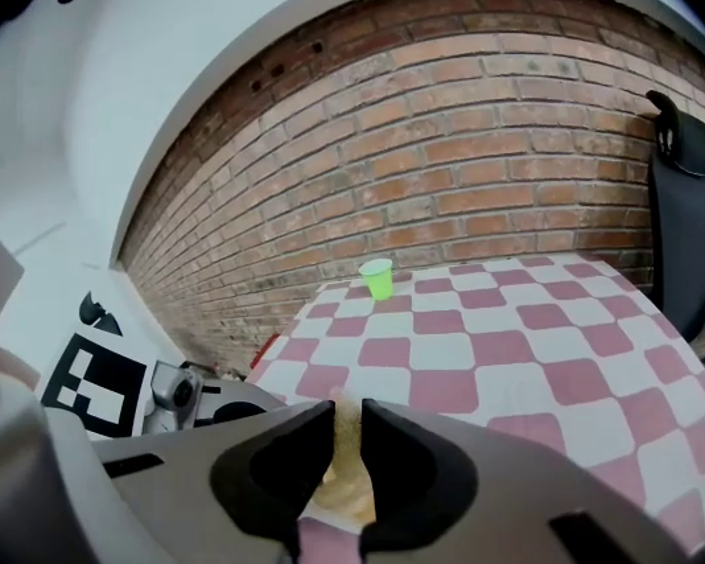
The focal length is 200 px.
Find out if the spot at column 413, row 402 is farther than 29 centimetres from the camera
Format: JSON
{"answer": false}
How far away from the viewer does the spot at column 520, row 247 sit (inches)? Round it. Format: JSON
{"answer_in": 17}
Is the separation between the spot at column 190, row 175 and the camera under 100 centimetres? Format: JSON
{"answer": true}
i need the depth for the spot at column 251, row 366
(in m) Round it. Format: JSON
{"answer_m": 0.78}
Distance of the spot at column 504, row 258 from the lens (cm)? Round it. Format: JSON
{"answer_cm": 45}
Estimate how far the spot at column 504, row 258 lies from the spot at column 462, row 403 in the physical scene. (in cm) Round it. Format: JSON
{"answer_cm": 41}
